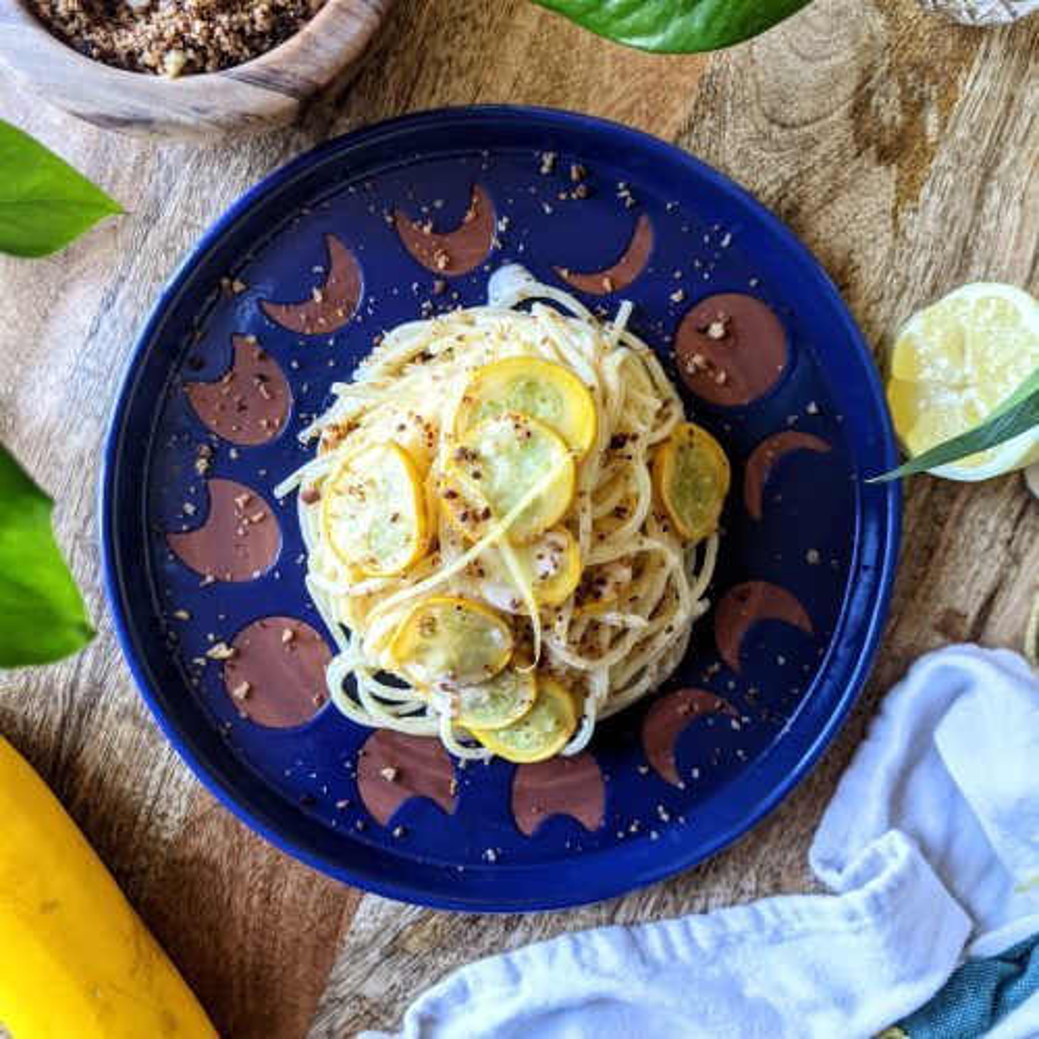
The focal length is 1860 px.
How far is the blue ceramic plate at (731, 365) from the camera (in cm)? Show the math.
Opposite edges: (500, 107), (500, 911)
Physical size ≈ 26.0 cm
Apparent size = 911 − 107 = 804 px
Distance from the camera = focal length × physical size / apparent size = 1860 × 26.0 / 804 = 60.1 cm
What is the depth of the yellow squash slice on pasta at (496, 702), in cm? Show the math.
Opposite edges: (455, 720), (536, 682)
Physical size ≈ 2.7 cm
Apparent size = √((536 − 455)² + (720 − 682)²) = 89 px
Distance from the camera = focal length × physical size / apparent size = 1860 × 2.7 / 89 = 56.4 cm
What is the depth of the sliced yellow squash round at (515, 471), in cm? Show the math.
Opposite edges: (437, 480), (576, 480)
Physical size ≈ 4.0 cm
Apparent size = 576 − 437 = 139 px
Distance from the camera = focal length × physical size / apparent size = 1860 × 4.0 / 139 = 53.5 cm
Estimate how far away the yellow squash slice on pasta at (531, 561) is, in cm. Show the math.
Opposite edges: (478, 590), (582, 556)
Physical size ≈ 3.2 cm
Apparent size = √((582 − 478)² + (590 − 556)²) = 109 px
Distance from the camera = focal length × physical size / apparent size = 1860 × 3.2 / 109 = 54.6 cm
